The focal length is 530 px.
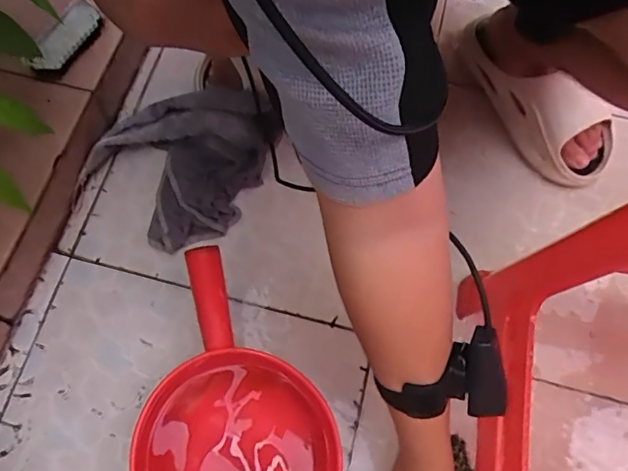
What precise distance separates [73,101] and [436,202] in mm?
503

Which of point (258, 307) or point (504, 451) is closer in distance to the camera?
point (504, 451)

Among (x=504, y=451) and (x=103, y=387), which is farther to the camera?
(x=103, y=387)

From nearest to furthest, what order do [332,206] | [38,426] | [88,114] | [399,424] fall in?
[332,206] → [399,424] → [38,426] → [88,114]

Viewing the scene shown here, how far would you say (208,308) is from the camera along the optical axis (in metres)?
0.517

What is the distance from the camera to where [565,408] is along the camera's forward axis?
2.046 feet

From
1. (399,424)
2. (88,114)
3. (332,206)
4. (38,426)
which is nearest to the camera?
(332,206)

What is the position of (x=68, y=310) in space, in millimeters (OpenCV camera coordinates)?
(-301, 92, 623)

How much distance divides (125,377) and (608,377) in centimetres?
56.6

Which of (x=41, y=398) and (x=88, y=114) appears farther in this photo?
(x=88, y=114)

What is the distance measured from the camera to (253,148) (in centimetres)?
66.9

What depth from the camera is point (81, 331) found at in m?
0.614

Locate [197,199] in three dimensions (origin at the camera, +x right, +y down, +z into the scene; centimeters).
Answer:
(-15.0, -4.5, 66.8)

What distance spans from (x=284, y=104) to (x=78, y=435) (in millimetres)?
472

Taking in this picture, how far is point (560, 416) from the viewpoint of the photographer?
0.621m

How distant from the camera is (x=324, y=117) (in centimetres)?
29.1

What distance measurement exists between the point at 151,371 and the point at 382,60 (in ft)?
1.582

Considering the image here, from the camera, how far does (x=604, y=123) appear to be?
71.4 centimetres

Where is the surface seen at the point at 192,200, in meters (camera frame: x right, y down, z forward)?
(-0.157, -0.044, 0.666)

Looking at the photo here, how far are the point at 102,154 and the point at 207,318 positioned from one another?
1.028 ft

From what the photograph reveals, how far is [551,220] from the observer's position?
2.282ft

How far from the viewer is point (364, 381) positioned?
0.616 m

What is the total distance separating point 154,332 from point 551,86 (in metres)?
0.579
